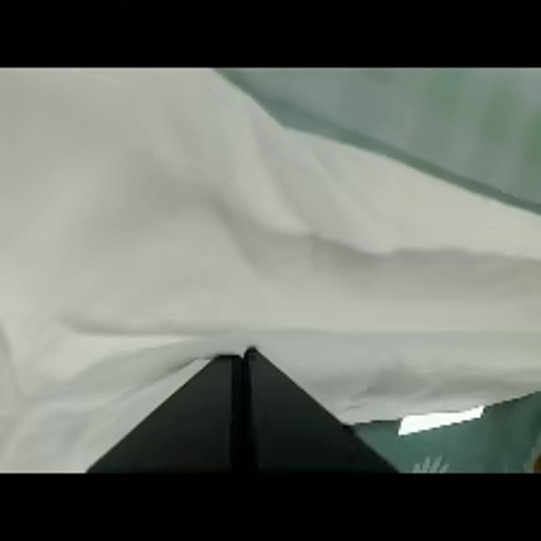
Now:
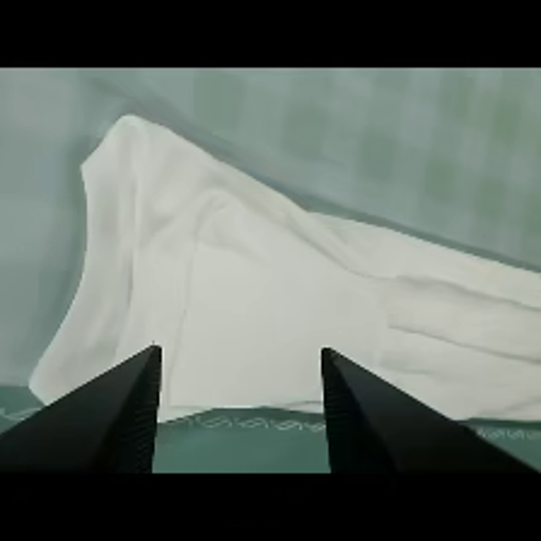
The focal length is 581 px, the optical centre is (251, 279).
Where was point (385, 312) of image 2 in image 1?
[363, 280]
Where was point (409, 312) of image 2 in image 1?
[390, 278]
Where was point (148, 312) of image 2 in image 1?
[28, 306]
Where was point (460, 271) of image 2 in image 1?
[451, 224]
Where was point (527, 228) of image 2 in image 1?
[526, 168]
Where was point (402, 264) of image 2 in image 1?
[390, 216]
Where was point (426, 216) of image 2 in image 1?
[426, 151]
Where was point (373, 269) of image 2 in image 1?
[356, 224]
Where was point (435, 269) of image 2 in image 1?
[426, 222]
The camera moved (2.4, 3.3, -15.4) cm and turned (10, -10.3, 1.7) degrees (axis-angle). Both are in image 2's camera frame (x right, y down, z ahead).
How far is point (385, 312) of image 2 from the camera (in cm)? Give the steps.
Same point in image 1: (363, 280)
Lens distortion: small
Corrected for the turn = (363, 280) rotated by (-10, 10.3, -1.7) degrees = (481, 380)
Parallax in x = 481 − 385 = 96 px
Pixels from centre = 481 − 251 = 230 px
Depth = (focal length × move right − pixels from centre × move ahead) / parallax = (581 × 2.4 − 230 × (-15.4)) / 96 = (1394.4 − (-3542)) / 96 = 4936.4 / 96 = 51.4 cm
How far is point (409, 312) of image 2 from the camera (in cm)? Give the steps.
Same point in image 1: (390, 278)
Lens distortion: small
Corrected for the turn = (390, 278) rotated by (-10, 10.3, -1.7) degrees = (512, 378)
Parallax in x = 512 − 409 = 103 px
Pixels from centre = 512 − 251 = 261 px
Depth = (focal length × move right − pixels from centre × move ahead) / parallax = (581 × 2.4 − 261 × (-15.4)) / 103 = (1394.4 − (-4019.4)) / 103 = 5413.8 / 103 = 52.6 cm
